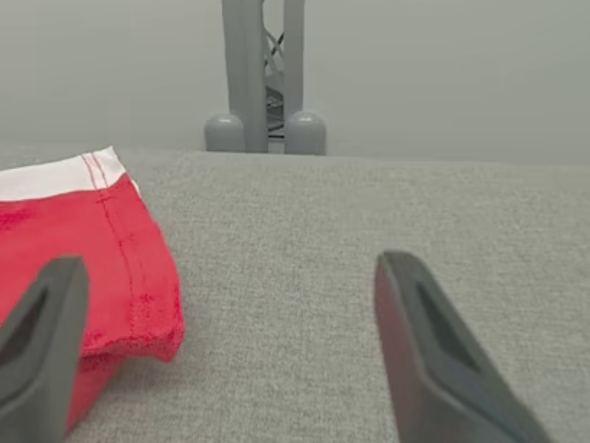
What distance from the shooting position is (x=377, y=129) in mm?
673

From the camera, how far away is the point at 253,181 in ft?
1.182

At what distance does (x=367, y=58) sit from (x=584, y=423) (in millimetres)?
447

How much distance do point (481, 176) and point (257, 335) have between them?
0.164 metres

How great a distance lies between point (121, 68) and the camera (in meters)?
0.643

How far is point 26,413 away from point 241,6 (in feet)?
1.869

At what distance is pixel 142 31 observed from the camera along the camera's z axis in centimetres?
62.0

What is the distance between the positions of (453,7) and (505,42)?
53mm

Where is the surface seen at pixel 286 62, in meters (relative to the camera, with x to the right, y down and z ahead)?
(-0.009, -0.143, 0.641)

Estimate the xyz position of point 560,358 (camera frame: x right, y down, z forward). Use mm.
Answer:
(91, 47, 258)

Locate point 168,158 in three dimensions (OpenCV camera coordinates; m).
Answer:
(-0.069, -0.035, 0.381)

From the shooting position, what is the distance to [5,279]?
0.264 metres

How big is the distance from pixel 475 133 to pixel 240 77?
0.718ft

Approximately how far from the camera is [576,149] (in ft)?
2.173

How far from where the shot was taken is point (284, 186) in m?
0.356

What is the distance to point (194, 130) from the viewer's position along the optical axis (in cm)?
67.7

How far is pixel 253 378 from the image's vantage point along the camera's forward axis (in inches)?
9.64

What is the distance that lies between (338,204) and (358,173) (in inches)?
1.33
